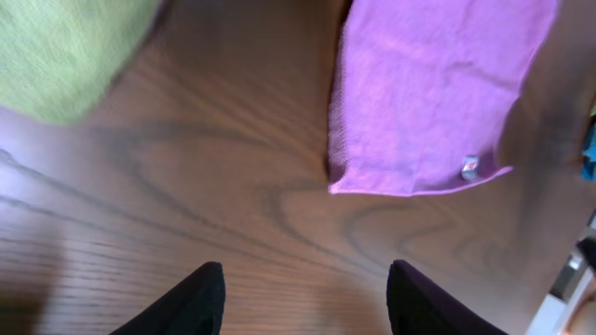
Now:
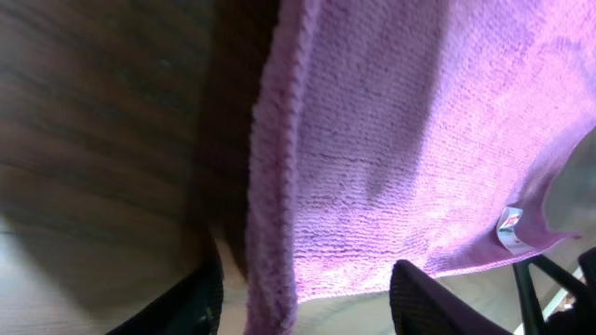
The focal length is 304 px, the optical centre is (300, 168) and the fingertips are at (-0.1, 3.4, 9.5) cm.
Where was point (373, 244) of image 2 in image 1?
[380, 164]
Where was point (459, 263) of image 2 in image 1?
[437, 188]
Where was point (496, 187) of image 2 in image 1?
[451, 142]
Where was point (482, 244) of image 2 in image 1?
[452, 180]
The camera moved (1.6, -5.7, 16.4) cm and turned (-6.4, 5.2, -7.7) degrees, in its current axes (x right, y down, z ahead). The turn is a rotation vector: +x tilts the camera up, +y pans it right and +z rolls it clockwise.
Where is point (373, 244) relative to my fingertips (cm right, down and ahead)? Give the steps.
Same point in image 1: (380, 164)
Lens distortion: small
Without the rotation = (380, 164) rotated by (6.4, -5.2, 7.7) degrees = (354, 139)
Shift in y = 139 - 244 = -105 px
Pixels from centre = 139 - 168 = -29 px
Depth = (focal length · move down - pixels from centre · move ahead) / shift = (304 · (-5.7) - (-29) · 16.4) / (-105) = (-1732.8 - (-475.6)) / (-105) = -1257.2 / (-105) = 12.0 cm
Right of the camera = (x - centre x) · depth / focal length = (373 - 300) · 12.0 / 304 = 2.9 cm
Down from the camera = (y - centre y) · depth / focal length = (244 - 168) · 12.0 / 304 = 3.0 cm
Offset = (right, down, depth) - fingertips = (2.9, 3.0, 12.0) - (-0.1, 3.4, 9.5) = (3.0, -0.4, 2.5) cm
Is that point where the fingertips would close? no
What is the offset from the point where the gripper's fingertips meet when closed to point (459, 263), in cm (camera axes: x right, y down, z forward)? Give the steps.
Same point in image 1: (437, 188)
Lens distortion: small
Without the rotation = (437, 188) rotated by (6.4, -5.2, 7.7) degrees = (403, 170)
Shift in y = 170 - 263 = -93 px
Pixels from centre = 170 - 168 = 2 px
Depth = (focal length · move down - pixels from centre · move ahead) / shift = (304 · (-5.7) - 2 · 16.4) / (-93) = (-1732.8 - 32.8) / (-93) = -1765.6 / (-93) = 19.0 cm
Right of the camera = (x - centre x) · depth / focal length = (459 - 300) · 19.0 / 304 = 9.9 cm
Down from the camera = (y - centre y) · depth / focal length = (263 - 168) · 19.0 / 304 = 5.9 cm
Offset = (right, down, depth) - fingertips = (9.9, 5.9, 19.0) - (-0.1, 3.4, 9.5) = (10.0, 2.5, 9.5) cm
Is that point where the fingertips would close? no
